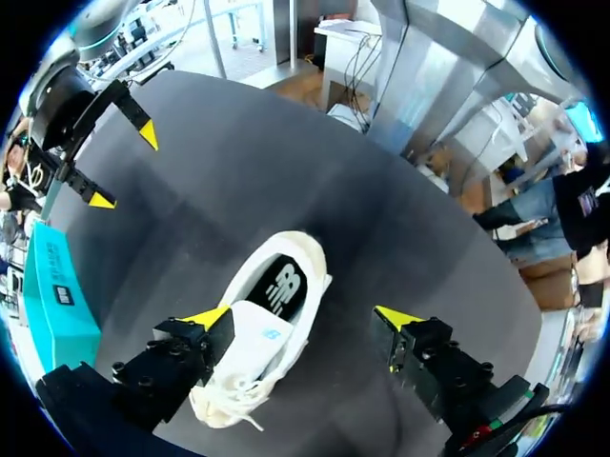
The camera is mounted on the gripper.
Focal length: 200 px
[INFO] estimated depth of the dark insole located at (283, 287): 22.0cm
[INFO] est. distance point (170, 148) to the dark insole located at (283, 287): 36.7cm
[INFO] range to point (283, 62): 148.2cm
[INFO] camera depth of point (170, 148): 32.7cm
